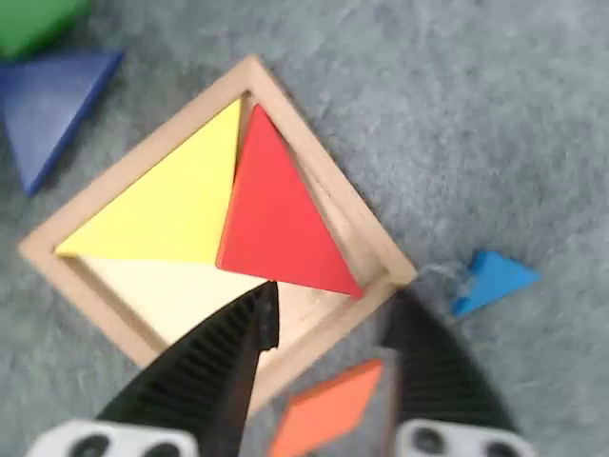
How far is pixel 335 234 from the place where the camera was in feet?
0.67

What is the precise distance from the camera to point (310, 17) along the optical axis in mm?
189

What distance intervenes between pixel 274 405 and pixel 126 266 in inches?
3.98

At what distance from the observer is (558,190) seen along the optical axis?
0.727 feet

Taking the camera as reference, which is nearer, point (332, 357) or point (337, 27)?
point (337, 27)

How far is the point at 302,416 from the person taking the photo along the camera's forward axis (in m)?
0.22

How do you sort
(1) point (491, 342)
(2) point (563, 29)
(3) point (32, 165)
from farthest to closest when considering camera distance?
(1) point (491, 342)
(2) point (563, 29)
(3) point (32, 165)

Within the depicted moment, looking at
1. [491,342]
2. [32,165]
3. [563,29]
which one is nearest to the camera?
[32,165]

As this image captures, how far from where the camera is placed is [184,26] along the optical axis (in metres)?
0.18

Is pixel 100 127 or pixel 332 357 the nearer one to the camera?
pixel 100 127

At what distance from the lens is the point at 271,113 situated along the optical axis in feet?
0.60

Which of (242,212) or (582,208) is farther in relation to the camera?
(582,208)

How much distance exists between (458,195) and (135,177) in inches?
5.91

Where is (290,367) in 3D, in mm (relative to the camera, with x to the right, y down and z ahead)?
(-4, 68, 206)

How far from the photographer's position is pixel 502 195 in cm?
21.7

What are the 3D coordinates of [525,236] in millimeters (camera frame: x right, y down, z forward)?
(116, 7, 224)

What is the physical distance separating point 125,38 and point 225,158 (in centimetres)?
6.4

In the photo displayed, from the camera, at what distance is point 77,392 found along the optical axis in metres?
0.20

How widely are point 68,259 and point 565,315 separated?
251mm

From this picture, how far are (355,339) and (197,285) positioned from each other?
0.09 meters

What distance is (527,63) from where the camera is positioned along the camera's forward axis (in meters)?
0.21

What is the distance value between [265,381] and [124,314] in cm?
7.2

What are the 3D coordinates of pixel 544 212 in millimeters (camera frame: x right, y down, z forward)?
(126, -5, 223)
